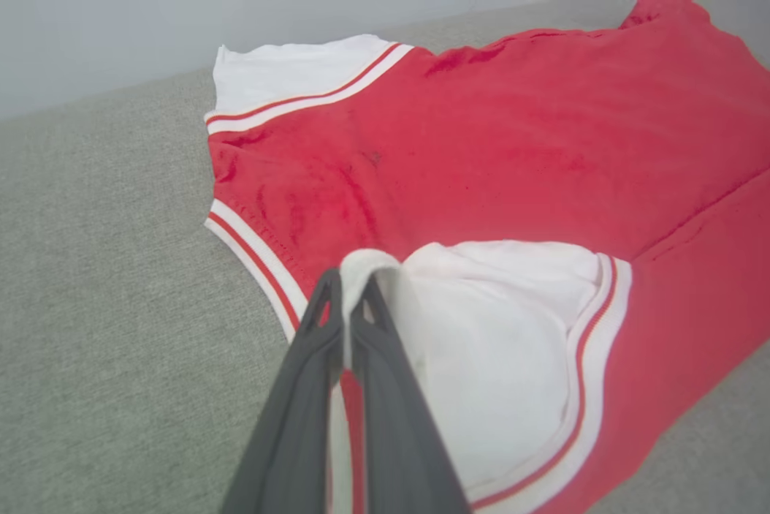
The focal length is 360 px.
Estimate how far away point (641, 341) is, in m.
0.15
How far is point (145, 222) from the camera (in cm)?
19.5
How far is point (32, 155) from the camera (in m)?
0.23
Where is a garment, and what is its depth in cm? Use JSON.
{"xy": [616, 143], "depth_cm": 22.9}
